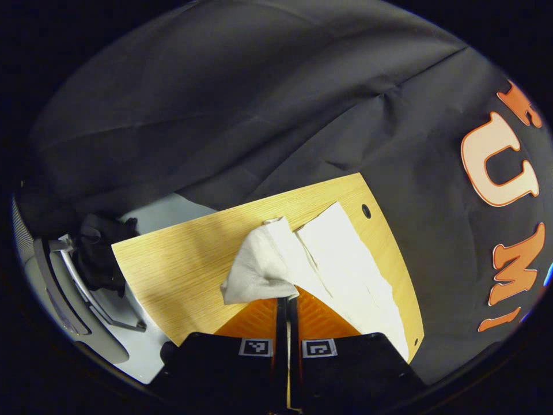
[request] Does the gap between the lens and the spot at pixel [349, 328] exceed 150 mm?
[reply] no
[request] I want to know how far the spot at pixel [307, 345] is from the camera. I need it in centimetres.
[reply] around 6 cm
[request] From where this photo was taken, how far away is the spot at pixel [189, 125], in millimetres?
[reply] around 407 mm
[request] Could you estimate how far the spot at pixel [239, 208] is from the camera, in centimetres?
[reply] around 28 cm
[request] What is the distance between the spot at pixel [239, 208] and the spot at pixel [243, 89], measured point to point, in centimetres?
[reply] around 33 cm
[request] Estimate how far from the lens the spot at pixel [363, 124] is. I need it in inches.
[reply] around 20 in
